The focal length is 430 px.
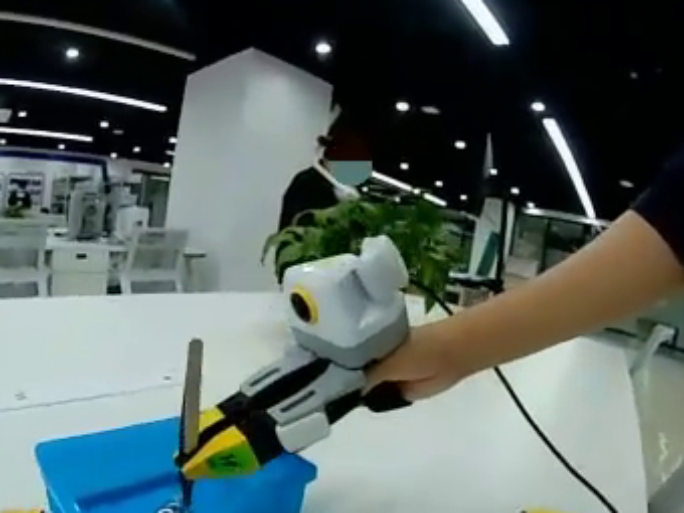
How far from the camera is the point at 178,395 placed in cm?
46.7

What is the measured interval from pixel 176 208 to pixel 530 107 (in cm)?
370.6

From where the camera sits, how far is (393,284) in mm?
272

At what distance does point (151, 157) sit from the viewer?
5783 millimetres

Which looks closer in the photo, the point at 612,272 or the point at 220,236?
the point at 612,272

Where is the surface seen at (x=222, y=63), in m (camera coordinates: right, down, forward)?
(-1.047, -1.866, 3.618)

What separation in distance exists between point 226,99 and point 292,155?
787 mm

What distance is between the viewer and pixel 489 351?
29.1 cm

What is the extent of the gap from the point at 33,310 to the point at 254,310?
56.6cm

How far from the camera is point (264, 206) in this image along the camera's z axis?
353.3 cm

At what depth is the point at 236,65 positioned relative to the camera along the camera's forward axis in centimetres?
348.4

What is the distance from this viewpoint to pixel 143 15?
9.885ft

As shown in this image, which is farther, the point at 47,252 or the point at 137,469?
the point at 47,252

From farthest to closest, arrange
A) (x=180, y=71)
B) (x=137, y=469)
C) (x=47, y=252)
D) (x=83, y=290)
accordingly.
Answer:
1. (x=180, y=71)
2. (x=83, y=290)
3. (x=47, y=252)
4. (x=137, y=469)

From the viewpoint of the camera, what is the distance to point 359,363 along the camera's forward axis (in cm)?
26.9

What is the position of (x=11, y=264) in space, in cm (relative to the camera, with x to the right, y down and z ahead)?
(-182.9, -3.3, 185.3)

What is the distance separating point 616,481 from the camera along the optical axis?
0.386 m

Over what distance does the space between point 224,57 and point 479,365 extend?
170.81 inches

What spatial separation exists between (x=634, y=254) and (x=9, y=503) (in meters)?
0.483

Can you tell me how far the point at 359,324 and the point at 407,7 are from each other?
3.319 metres

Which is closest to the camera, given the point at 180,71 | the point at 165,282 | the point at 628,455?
the point at 628,455

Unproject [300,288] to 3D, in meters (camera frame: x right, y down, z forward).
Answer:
(-0.027, 0.021, 0.280)

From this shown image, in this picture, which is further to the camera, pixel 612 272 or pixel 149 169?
pixel 149 169
